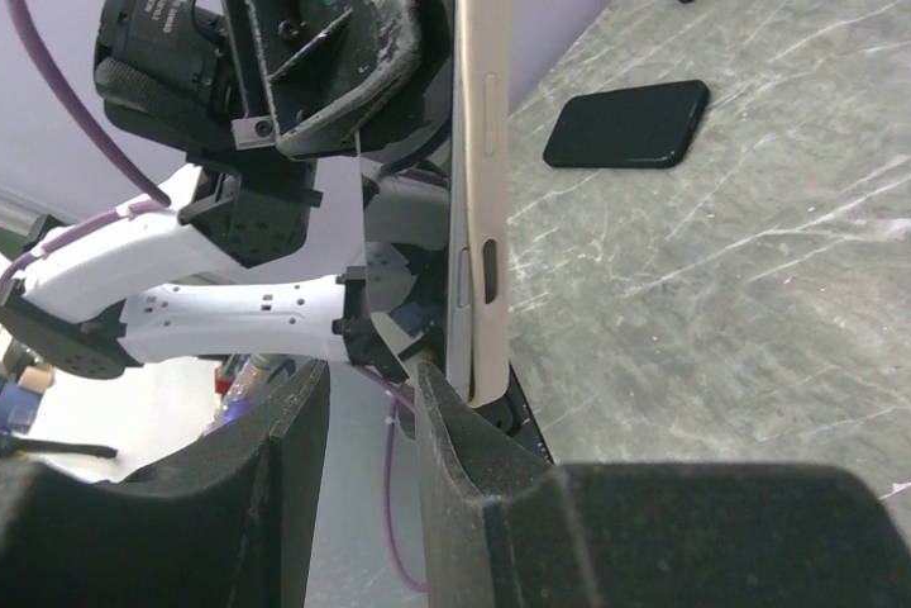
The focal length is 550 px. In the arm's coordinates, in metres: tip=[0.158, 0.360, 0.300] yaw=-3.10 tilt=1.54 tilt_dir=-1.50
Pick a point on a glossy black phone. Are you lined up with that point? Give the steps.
Glossy black phone: at (624, 129)
Where the gripper would land if lowered vertically: (793, 544)
Error right in the image: about 0.011 m (as if seen from straight overhead; perspective puts the point's pixel left of the landing spot)
Error up in the image: about 0.341 m
Image right, in the arm's axes = (cos(yaw), sin(yaw)) = (cos(-3.10), sin(-3.10)) = (-0.999, -0.042)
Image up, in the arm's axes = (-sin(yaw), cos(yaw)) = (0.042, -0.999)
Move = error right * image right + error up * image up = 0.011 * (-0.999, -0.042) + 0.341 * (0.042, -0.999) = (0.003, -0.341) m
Target = tip + move = (0.158, 0.360) + (0.003, -0.341) = (0.161, 0.019) m
Distance to move = sqrt(0.003^2 + (-0.341)^2) = 0.341 m
Lined up (within 0.02 m)? 0.341 >= 0.02, so no
